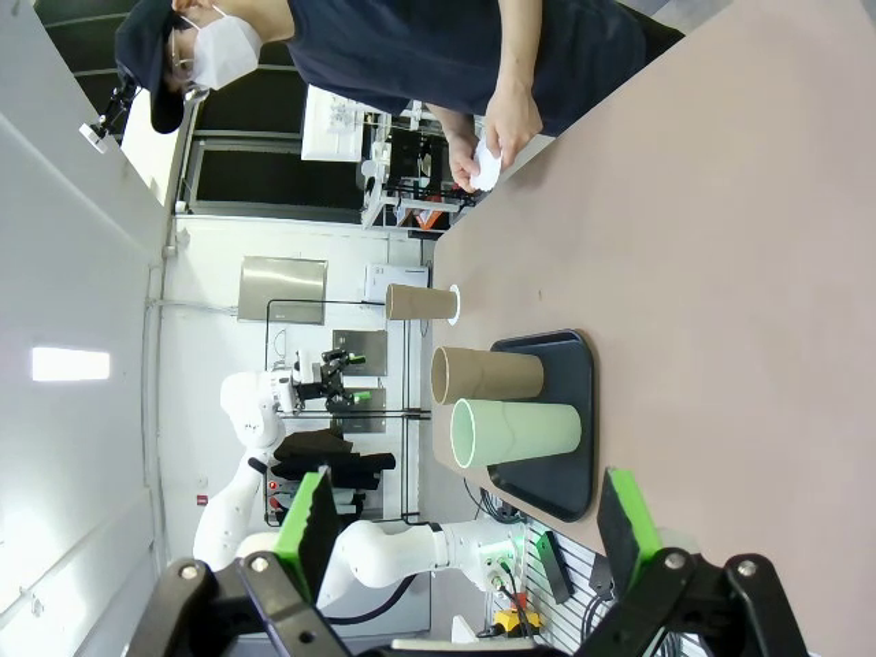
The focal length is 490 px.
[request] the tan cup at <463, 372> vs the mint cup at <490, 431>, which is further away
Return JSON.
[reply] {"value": "tan cup"}
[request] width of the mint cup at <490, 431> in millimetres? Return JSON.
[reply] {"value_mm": 73}
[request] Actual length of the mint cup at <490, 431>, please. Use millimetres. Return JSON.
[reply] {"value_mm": 173}
